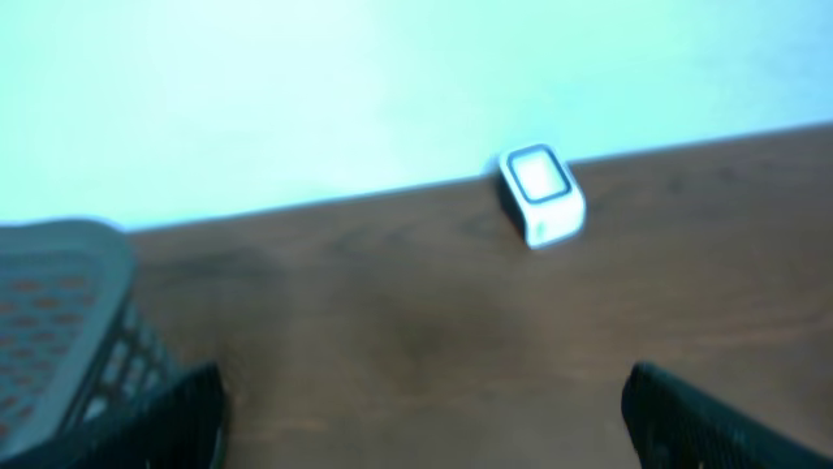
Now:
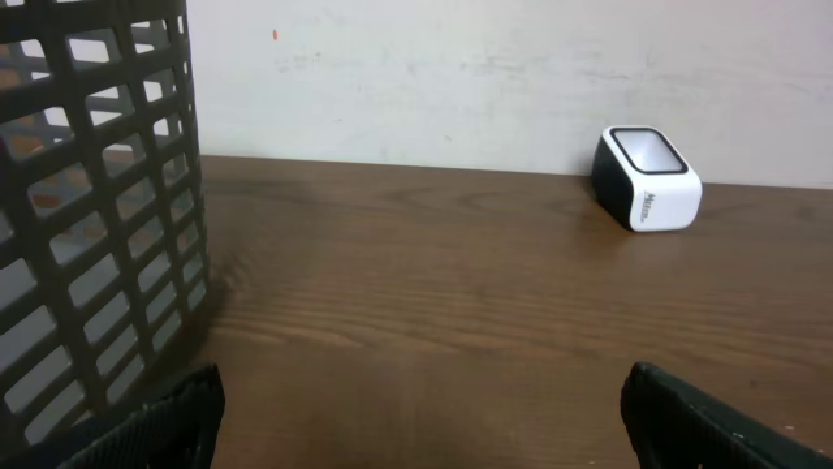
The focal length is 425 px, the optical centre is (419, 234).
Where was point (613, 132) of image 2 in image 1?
[510, 158]
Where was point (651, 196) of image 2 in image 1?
[541, 222]
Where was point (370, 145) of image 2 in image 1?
[302, 190]
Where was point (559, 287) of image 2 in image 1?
[472, 329]
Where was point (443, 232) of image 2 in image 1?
[380, 286]
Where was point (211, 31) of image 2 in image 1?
[120, 136]
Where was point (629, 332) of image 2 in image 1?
[521, 365]
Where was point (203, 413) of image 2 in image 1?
on the gripper
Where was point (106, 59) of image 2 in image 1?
hidden
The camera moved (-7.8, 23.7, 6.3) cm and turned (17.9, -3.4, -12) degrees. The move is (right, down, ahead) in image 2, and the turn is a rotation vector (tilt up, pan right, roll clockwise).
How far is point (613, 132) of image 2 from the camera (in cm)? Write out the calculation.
In image 1: (510, 158)
Lens distortion: small
Corrected for the turn = (510, 158) rotated by (-17.9, 3.4, 12) degrees = (537, 315)
Shift in y = 315 - 132 = 183 px
Pixels from centre = 315 - 234 = 81 px
Depth = (focal length * move down - pixels from centre * move ahead) / shift = (425 * 23.7 - 81 * 6.3) / 183 = (10072.5 - 510.3) / 183 = 9562.2 / 183 = 52.3 cm
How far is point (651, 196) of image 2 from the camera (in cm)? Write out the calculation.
In image 1: (541, 222)
Lens distortion: small
Corrected for the turn = (541, 222) rotated by (-17.9, 3.4, 12) degrees = (561, 389)
Shift in y = 389 - 196 = 193 px
Pixels from centre = 389 - 234 = 155 px
Depth = (focal length * move down - pixels from centre * move ahead) / shift = (425 * 23.7 - 155 * 6.3) / 193 = (10072.5 - 976.5) / 193 = 9096 / 193 = 47.1 cm
